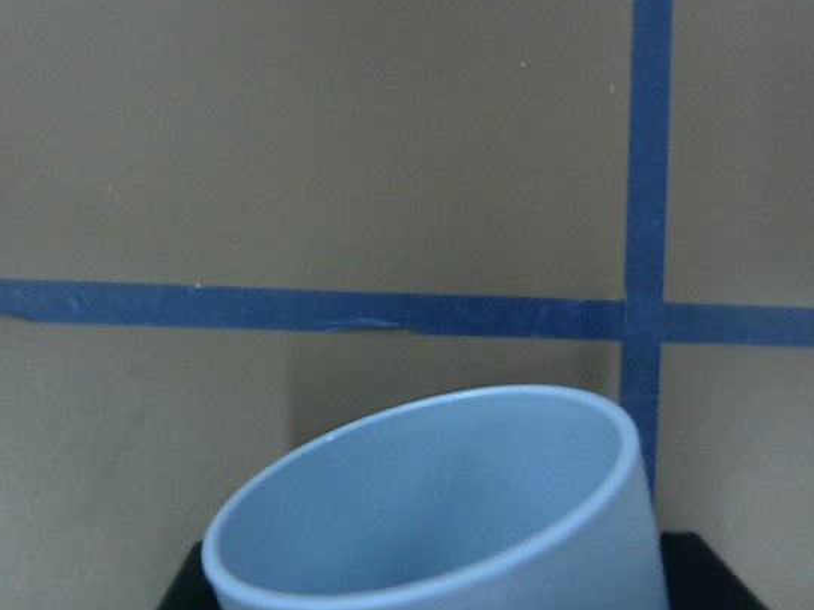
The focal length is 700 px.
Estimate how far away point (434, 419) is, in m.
0.159
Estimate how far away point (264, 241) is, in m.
0.166
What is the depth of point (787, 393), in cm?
17.4
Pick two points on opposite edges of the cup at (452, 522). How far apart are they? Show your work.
Real size ~ 8.6 cm
Edge pixels: (213, 522), (653, 522)
Size in the image = 653 - 213 = 440 px
